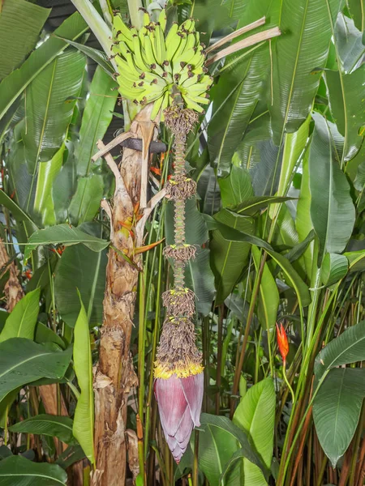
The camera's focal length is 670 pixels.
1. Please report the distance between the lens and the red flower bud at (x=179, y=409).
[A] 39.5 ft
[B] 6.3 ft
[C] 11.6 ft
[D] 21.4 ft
[B]
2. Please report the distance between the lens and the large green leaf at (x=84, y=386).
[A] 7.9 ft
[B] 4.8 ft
[A]
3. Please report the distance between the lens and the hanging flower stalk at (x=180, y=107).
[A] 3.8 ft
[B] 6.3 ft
[B]
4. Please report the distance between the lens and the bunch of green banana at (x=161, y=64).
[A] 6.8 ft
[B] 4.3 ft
[A]
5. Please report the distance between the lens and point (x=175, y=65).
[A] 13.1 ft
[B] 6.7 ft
[B]
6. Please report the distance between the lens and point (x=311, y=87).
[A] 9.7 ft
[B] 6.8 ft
[A]
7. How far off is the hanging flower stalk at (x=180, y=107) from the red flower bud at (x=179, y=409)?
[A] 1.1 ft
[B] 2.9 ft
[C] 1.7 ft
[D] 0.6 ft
[B]
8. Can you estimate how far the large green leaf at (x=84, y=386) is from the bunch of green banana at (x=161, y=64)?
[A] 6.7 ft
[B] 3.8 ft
[B]
